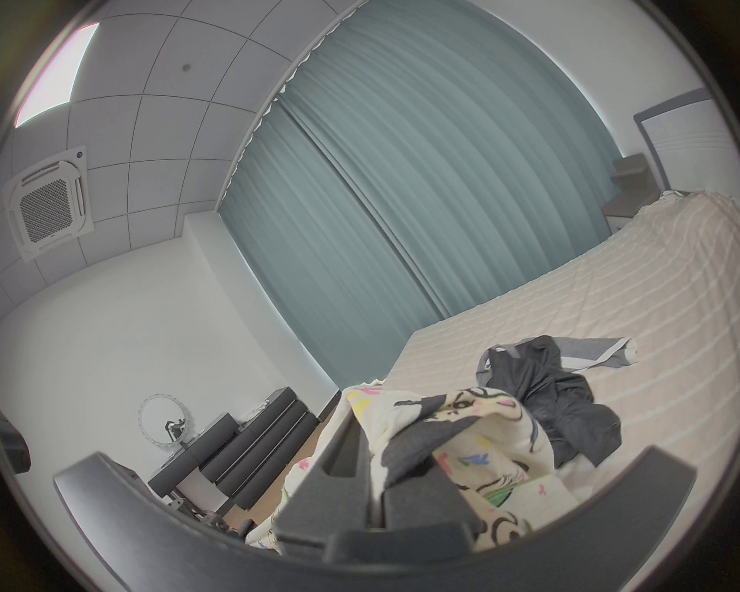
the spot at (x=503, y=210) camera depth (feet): 3.4
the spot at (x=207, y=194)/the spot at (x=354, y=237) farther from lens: spot at (x=207, y=194)
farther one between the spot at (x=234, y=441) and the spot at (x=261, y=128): spot at (x=261, y=128)
